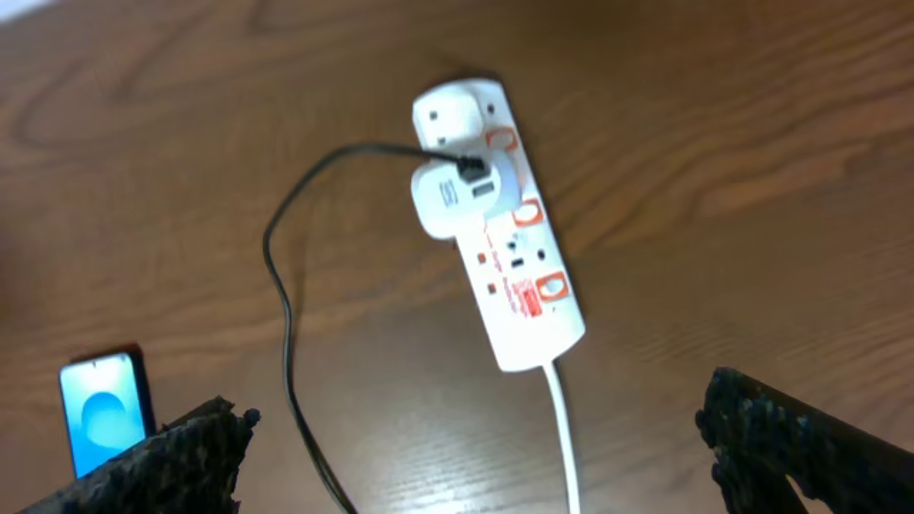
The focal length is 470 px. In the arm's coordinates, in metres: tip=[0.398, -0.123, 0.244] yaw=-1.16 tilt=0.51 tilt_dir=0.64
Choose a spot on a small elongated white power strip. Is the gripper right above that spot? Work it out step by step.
Small elongated white power strip: pixel (480, 209)
Spot straight below the gripper: (496, 329)
Gap right in the image ≈ -0.009 m
Gap up in the image ≈ 0.078 m
Image right, in the arm's axes = (cos(yaw), sin(yaw)) = (cos(-1.16), sin(-1.16)) = (0.399, -0.917)
Image up, in the arm's axes = (-sin(yaw), cos(yaw)) = (0.917, 0.399)
Move = gap right × image right + gap up × image up = -0.009 × (0.399, -0.917) + 0.078 × (0.917, 0.399) = (0.068, 0.039) m
New position = tip + move = (0.398, -0.123) + (0.068, 0.039) = (0.466, -0.084) m
Distance to move = √(0.068² + 0.039²) = 0.078 m
Lined up (within 0.02 m)? 0.078 ≥ 0.02, so no
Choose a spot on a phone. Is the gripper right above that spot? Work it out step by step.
Phone: pixel (103, 380)
Spot straight below the gripper: (496, 329)
Gap right in the image ≈ -0.325 m
Gap up in the image ≈ -0.050 m
Image right, in the arm's axes = (cos(yaw), sin(yaw)) = (cos(-1.16), sin(-1.16)) = (0.399, -0.917)
Image up, in the arm's axes = (-sin(yaw), cos(yaw)) = (0.917, 0.399)
Move = gap right × image right + gap up × image up = -0.325 × (0.399, -0.917) + (-0.050) × (0.917, 0.399) = (-0.176, 0.278) m
New position = tip + move = (0.398, -0.123) + (-0.176, 0.278) = (0.222, 0.155) m
Distance to move = √((-0.176)² + 0.278²) = 0.329 m
Lined up (within 0.02 m)? 0.329 ≥ 0.02, so no
